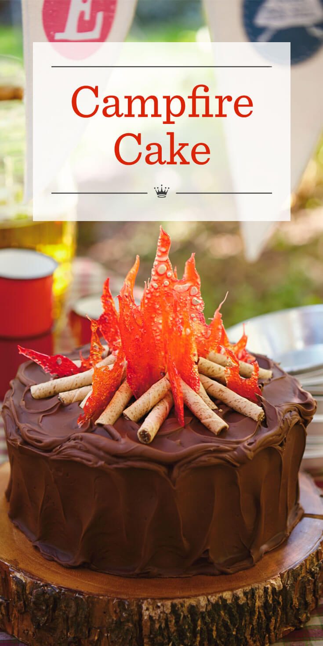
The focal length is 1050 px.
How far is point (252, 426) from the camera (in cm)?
75.7
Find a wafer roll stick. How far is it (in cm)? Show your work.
Pixel: (66, 382)
Edges: (32, 395), (114, 360)
Size in the image = √((114 - 32)² + (395 - 360)²) = 89 px
Actual size ≈ 6.8 cm
Distance = focal length · actual size / size in the image = 1050 · 6.8 / 89 = 80.2 cm
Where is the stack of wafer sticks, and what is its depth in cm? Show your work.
Pixel: (162, 397)
Edges: (34, 397), (270, 377)
Size in the image = √((270 - 34)² + (397 - 377)²) = 237 px
Actual size ≈ 17.4 cm
Distance = focal length · actual size / size in the image = 1050 · 17.4 / 237 = 77.1 cm
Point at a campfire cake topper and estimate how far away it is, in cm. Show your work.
Pixel: (156, 357)
Edges: (22, 353), (270, 371)
Size in the image = √((270 - 22)² + (371 - 353)²) = 249 px
Actual size ≈ 18.5 cm
Distance = focal length · actual size / size in the image = 1050 · 18.5 / 249 = 78.0 cm
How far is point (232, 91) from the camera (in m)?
0.85
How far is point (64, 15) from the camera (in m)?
0.81
